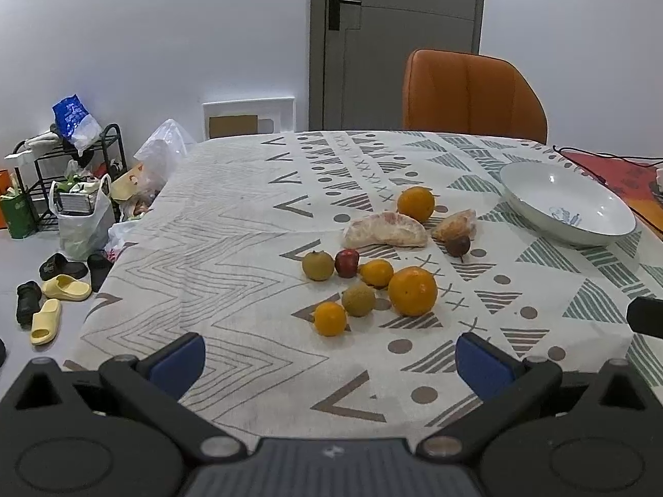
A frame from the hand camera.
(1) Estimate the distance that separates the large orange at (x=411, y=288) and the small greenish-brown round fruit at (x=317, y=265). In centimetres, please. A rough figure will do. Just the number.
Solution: 9
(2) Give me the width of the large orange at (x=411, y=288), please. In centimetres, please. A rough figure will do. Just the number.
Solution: 4
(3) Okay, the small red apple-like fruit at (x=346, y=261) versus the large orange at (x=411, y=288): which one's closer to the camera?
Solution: large orange
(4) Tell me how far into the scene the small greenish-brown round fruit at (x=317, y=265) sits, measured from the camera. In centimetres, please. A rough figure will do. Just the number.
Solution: 33
